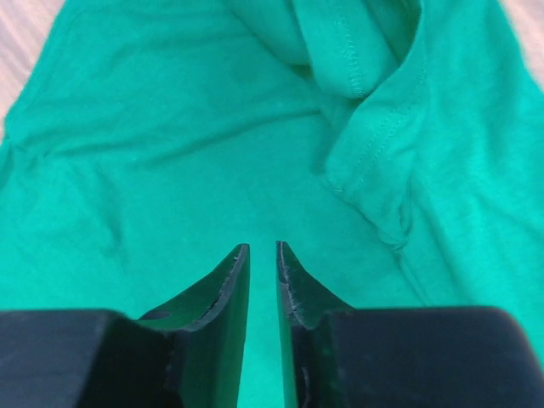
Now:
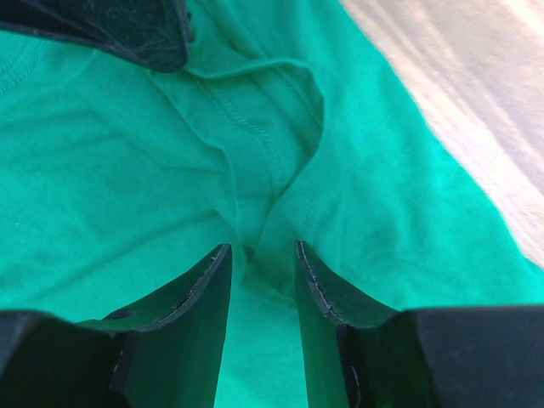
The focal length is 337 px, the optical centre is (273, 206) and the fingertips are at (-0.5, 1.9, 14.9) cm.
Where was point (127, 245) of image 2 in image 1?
[237, 126]
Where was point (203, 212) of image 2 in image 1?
[306, 109]
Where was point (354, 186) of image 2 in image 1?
[440, 102]
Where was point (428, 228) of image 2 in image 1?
[503, 150]
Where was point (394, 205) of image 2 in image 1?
[476, 126]
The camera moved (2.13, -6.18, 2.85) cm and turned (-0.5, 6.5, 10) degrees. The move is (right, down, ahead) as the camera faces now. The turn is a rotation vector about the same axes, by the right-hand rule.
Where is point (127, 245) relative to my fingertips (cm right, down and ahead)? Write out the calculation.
Match in image 1: (237, 126)
Lens distortion: small
Corrected for the turn = (237, 126) rotated by (0.5, -6.5, -10) degrees = (184, 132)
Parallax in y = 132 - 245 = -113 px
Pixels from centre = 132 - 206 = -74 px
Depth = (focal length · move down - pixels from centre · move ahead) / parallax = (337 · (-6.18) - (-74) · 2.85) / (-113) = (-2082.66 - (-210.9)) / (-113) = -1871.76 / (-113) = 16.6 cm
Right of the camera = (x - centre x) · depth / focal length = (127 - 273) · 16.6 / 337 = -7.2 cm
Down from the camera = (y - centre y) · depth / focal length = (245 - 206) · 16.6 / 337 = 1.9 cm
From the fingertips = (right, down, depth) - fingertips = (-7.2, 1.9, 16.6) - (-0.5, 1.9, 14.9) = (-6.7, 0.0, 1.7) cm
Between the fingers? no
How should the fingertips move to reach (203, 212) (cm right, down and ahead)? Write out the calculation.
Match in image 1: (306, 109)
Lens distortion: small
Corrected for the turn = (306, 109) rotated by (0.5, -6.5, -10) degrees = (250, 105)
Parallax in y = 105 - 212 = -107 px
Pixels from centre = 105 - 206 = -101 px
Depth = (focal length · move down - pixels from centre · move ahead) / parallax = (337 · (-6.18) - (-101) · 2.85) / (-107) = (-2082.66 - (-287.85)) / (-107) = -1794.81 / (-107) = 16.8 cm
Right of the camera = (x - centre x) · depth / focal length = (203 - 273) · 16.8 / 337 = -3.5 cm
Down from the camera = (y - centre y) · depth / focal length = (212 - 206) · 16.8 / 337 = 0.3 cm
From the fingertips = (right, down, depth) - fingertips = (-3.5, 0.3, 16.8) - (-0.5, 1.9, 14.9) = (-3.0, -1.6, 1.9) cm
Between the fingers? no
